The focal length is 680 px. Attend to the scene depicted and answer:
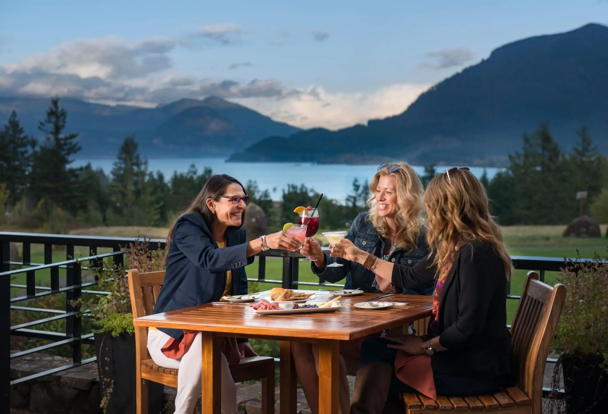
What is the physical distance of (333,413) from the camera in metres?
2.23

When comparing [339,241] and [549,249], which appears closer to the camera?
[339,241]

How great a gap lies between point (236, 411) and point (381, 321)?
34.7 inches

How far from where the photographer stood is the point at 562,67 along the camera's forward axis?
84.8 feet

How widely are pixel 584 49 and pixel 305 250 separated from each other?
82.0 feet

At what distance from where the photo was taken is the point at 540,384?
2307 millimetres

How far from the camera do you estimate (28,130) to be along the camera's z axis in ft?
78.8

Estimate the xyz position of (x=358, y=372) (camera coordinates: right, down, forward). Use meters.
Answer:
(0.20, 0.59, 2.45)

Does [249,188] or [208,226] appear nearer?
[208,226]

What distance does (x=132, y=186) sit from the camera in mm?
25547

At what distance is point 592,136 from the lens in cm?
2450

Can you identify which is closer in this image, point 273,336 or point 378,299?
point 273,336

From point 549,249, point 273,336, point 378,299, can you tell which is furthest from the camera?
point 549,249

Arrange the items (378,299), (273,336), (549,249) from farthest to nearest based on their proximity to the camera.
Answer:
1. (549,249)
2. (378,299)
3. (273,336)

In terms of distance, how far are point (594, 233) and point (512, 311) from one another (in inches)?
319

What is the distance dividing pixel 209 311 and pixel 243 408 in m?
1.23

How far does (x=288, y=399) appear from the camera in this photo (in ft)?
9.81

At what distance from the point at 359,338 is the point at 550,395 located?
2.90 ft

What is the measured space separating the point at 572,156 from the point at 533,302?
23885 millimetres

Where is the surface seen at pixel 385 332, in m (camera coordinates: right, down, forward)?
(0.37, 0.57, 3.09)

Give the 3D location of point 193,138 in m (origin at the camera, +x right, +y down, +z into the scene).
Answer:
(-3.89, -2.42, 24.11)

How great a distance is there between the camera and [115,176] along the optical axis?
25.4 m

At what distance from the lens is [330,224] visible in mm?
22156
